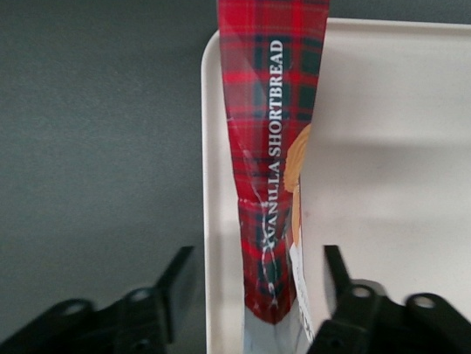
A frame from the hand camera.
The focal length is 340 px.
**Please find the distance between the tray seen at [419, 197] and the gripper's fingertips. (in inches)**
The gap is 5.6 inches.

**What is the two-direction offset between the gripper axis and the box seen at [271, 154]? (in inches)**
Move 0.3 inches to the right and 2.3 inches up to align with the box seen at [271, 154].

